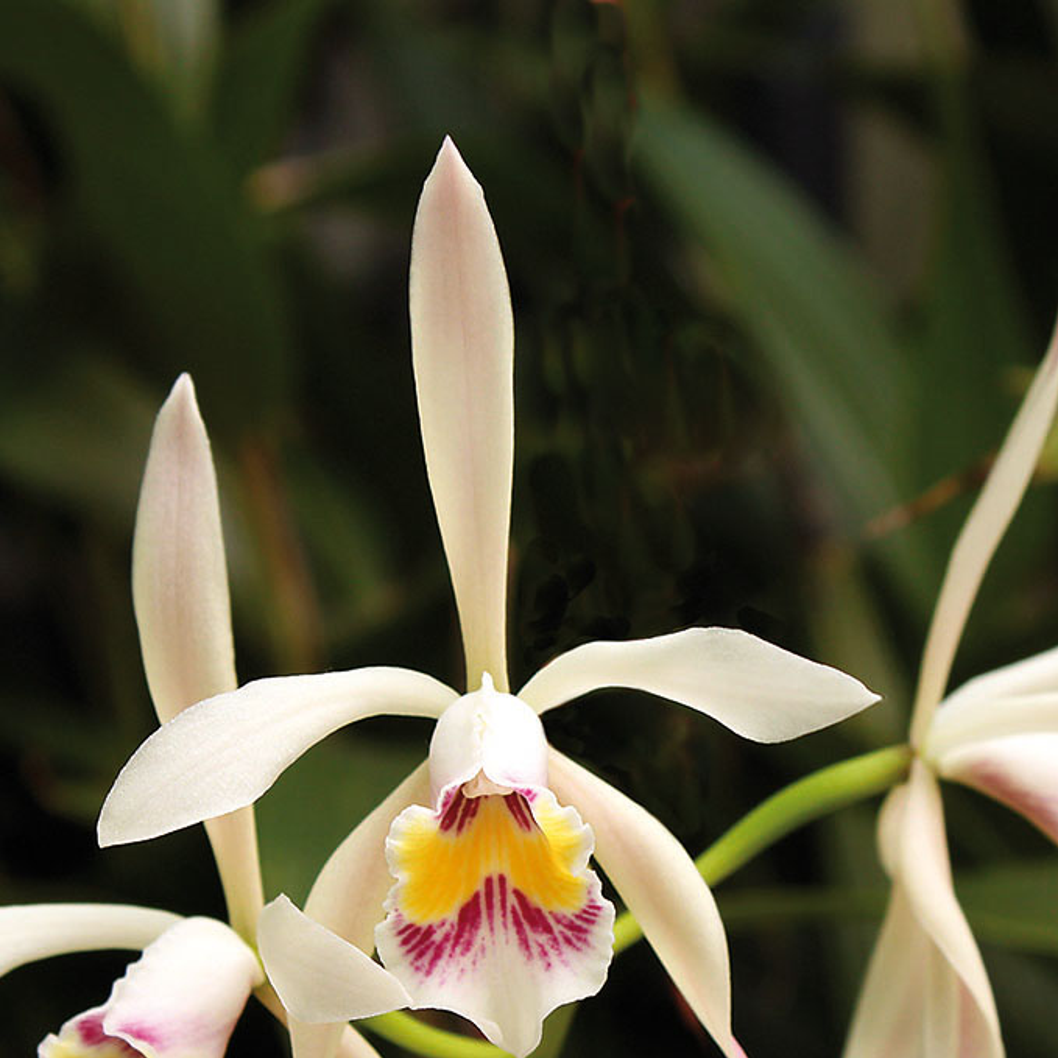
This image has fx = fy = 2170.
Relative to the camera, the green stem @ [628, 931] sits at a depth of nineteen centimetres.
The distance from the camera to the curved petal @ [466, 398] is eighteen centimetres.
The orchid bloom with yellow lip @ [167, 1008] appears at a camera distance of eighteen centimetres.
